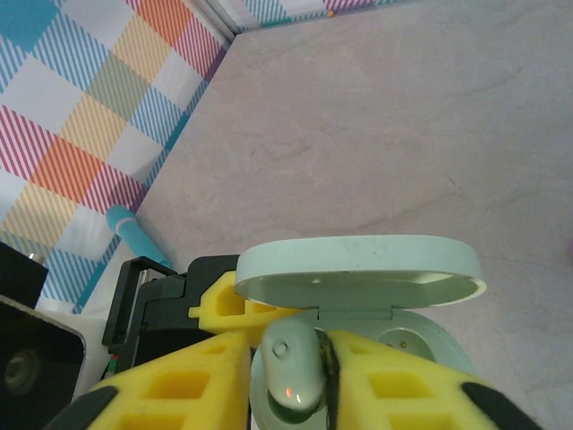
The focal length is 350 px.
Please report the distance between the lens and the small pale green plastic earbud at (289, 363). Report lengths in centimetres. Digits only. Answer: 8.6
